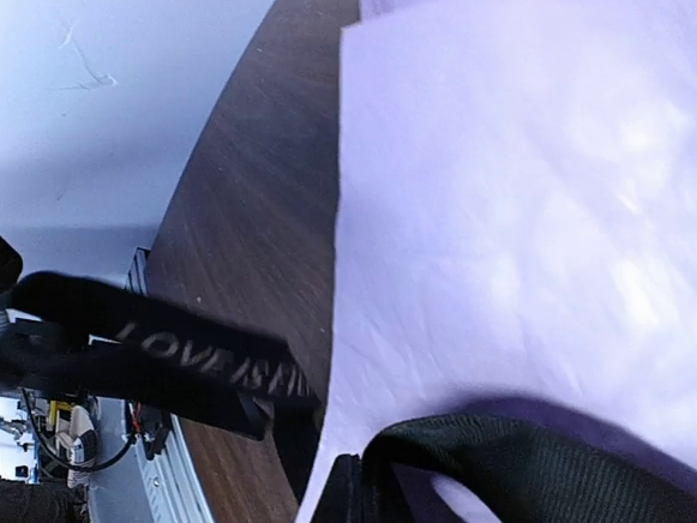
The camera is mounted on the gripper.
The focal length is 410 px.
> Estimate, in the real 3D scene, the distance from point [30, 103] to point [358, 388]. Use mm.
523
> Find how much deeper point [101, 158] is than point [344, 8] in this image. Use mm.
181
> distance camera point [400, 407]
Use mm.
159
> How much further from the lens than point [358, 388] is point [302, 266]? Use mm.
62
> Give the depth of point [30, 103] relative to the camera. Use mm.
380
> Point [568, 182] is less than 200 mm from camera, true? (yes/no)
yes
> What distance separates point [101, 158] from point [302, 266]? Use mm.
403
